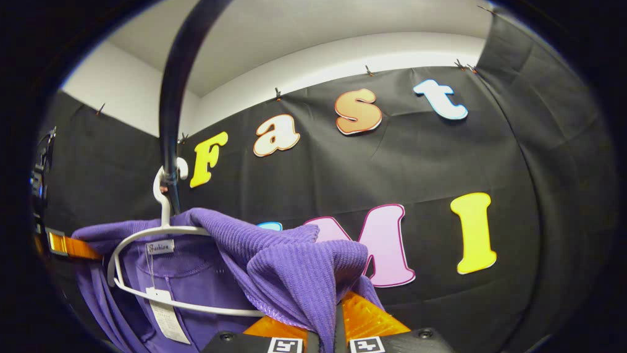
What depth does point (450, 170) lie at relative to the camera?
52.3cm

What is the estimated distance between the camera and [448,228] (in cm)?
44.8

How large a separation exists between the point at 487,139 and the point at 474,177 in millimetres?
206

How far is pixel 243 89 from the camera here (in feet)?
5.901

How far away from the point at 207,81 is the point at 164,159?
258.9 centimetres

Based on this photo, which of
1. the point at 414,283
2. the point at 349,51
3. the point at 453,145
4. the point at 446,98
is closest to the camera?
the point at 414,283

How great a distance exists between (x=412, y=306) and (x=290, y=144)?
0.779 meters

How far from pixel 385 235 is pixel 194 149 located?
3.733 feet

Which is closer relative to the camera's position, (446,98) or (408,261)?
(408,261)

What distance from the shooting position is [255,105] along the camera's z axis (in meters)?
1.005

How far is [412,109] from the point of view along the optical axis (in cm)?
66.2

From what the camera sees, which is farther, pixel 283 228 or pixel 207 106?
pixel 207 106

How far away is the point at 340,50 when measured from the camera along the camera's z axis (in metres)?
1.591

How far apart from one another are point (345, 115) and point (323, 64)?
1185mm

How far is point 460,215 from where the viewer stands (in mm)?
449

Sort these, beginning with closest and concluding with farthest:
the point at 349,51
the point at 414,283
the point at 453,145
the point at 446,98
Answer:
the point at 414,283
the point at 453,145
the point at 446,98
the point at 349,51

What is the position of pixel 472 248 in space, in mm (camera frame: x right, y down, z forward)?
(457, 220, 391)

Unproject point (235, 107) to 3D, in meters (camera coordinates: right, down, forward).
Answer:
(-0.742, -0.762, 1.678)

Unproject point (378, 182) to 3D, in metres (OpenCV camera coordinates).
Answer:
(0.203, 0.020, 0.594)

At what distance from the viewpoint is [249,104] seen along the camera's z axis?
1616mm

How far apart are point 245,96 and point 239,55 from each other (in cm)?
71.9

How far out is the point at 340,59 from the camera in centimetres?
151.4

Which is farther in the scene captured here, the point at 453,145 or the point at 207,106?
the point at 207,106
